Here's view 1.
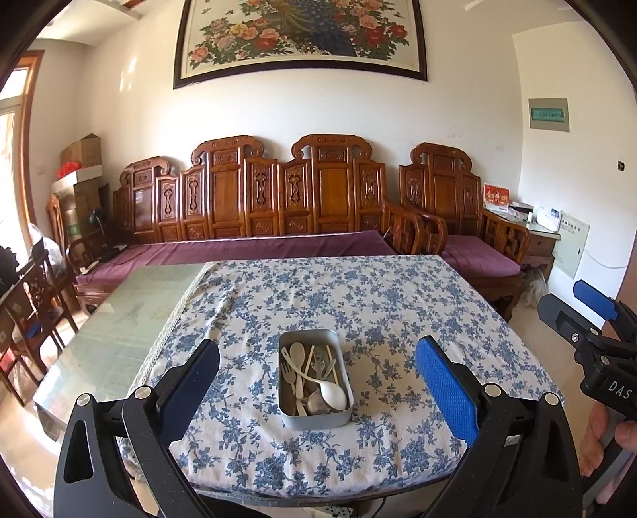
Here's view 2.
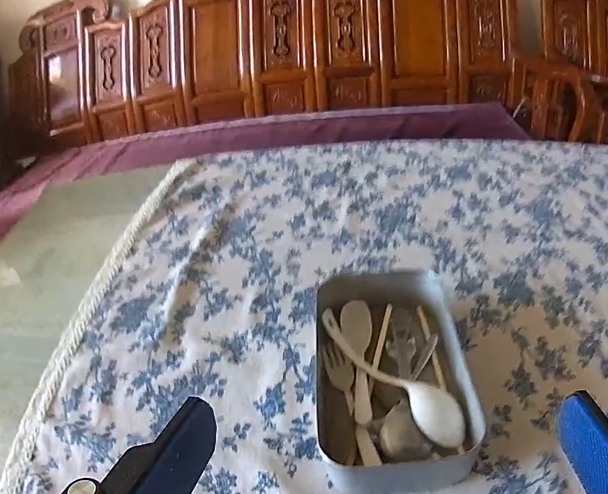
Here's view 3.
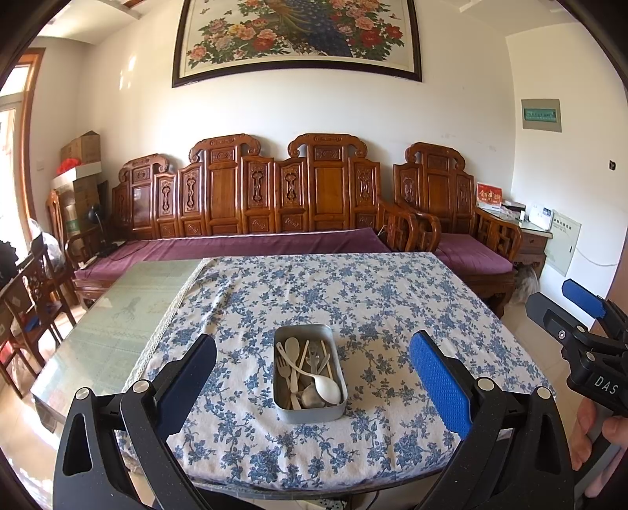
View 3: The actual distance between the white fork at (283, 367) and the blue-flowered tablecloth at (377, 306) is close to 32.7 cm.
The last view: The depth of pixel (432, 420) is 33.6 cm.
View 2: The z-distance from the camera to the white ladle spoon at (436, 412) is 30.6 cm.
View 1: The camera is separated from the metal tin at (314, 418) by 33.5 cm.
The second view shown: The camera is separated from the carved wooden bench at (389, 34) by 131.8 cm.
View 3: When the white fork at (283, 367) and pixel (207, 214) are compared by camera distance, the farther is pixel (207, 214).
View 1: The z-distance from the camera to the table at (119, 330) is 54.0 cm.
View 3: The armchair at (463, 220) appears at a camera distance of 157.5 cm.
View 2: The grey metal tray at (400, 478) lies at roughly 26.8 cm from the camera.
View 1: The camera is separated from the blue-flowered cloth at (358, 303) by 69.4 cm.
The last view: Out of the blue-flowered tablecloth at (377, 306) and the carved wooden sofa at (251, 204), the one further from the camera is the carved wooden sofa.
